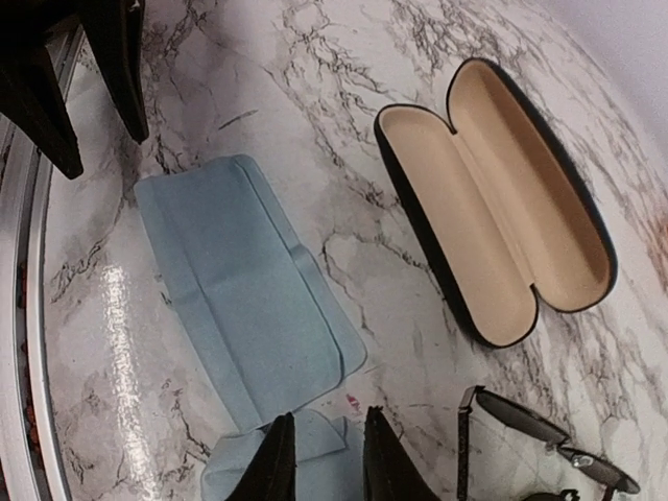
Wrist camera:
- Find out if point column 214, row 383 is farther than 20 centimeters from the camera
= no
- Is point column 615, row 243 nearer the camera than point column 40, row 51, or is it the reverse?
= point column 40, row 51
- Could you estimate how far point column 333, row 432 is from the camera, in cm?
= 14.8
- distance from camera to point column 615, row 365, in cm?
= 20.1
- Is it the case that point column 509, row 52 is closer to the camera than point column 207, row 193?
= no
